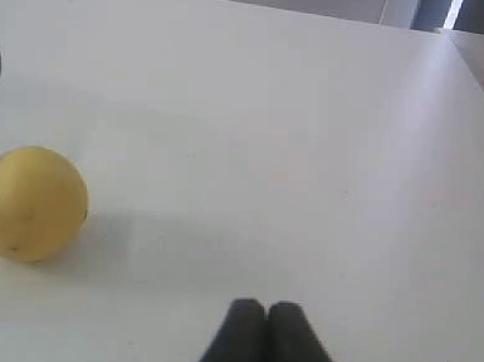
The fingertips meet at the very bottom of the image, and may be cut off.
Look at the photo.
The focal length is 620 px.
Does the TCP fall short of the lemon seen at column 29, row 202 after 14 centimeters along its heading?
yes
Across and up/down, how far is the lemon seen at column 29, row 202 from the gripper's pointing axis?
11.6 centimeters left, then 4.6 centimeters down
